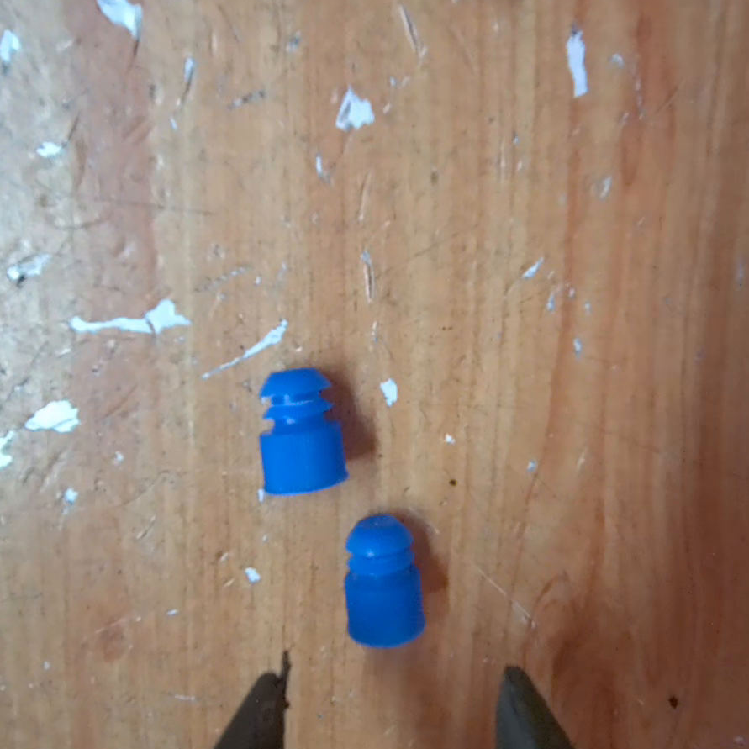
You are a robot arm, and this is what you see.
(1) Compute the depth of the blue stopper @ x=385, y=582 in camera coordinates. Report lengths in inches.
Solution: 4.4in
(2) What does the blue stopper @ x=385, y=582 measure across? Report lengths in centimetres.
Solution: 1.6cm
